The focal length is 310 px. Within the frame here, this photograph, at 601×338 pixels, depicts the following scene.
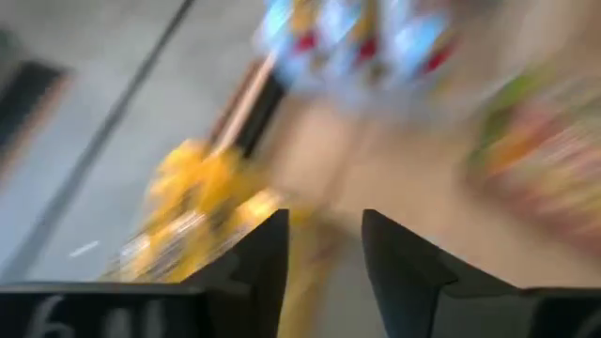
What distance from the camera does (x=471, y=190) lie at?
24.4 centimetres

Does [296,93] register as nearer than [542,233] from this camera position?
No

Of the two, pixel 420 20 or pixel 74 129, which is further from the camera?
pixel 74 129

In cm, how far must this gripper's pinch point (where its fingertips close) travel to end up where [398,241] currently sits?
3.4

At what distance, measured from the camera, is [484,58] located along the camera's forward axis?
27.5 cm

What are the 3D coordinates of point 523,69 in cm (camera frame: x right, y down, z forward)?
(19.4, -9.0, 26.4)

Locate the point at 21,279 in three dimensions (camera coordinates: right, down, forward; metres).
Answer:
(-1.324, 0.507, 1.418)

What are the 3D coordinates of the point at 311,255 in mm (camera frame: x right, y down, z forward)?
(8, 72, 260)

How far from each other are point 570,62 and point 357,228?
0.751ft

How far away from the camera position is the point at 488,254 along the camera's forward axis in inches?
8.94

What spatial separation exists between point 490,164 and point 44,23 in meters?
2.798

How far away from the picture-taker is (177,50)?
5.296 feet

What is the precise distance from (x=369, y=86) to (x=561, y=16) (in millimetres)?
181

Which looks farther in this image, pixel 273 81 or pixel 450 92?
pixel 273 81

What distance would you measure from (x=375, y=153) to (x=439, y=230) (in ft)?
0.275

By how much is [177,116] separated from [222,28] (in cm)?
52.7

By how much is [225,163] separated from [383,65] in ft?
0.507

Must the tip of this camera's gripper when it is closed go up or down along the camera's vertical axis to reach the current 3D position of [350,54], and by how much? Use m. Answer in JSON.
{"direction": "up", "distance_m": 0.113}

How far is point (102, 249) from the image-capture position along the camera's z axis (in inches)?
53.08

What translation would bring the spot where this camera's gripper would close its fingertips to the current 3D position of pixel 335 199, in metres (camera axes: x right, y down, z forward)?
(0.019, 0.006, 0.161)

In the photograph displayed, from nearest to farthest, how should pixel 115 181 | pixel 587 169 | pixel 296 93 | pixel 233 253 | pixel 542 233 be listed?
pixel 233 253 < pixel 587 169 < pixel 542 233 < pixel 296 93 < pixel 115 181

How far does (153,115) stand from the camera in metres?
1.514

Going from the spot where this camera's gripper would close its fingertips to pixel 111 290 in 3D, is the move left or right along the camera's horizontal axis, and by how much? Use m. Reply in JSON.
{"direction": "left", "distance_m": 0.032}

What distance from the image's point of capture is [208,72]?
1.503 metres

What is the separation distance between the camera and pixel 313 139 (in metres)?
0.296

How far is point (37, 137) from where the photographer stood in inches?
67.06

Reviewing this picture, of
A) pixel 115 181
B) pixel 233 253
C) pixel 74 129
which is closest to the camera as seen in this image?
pixel 233 253
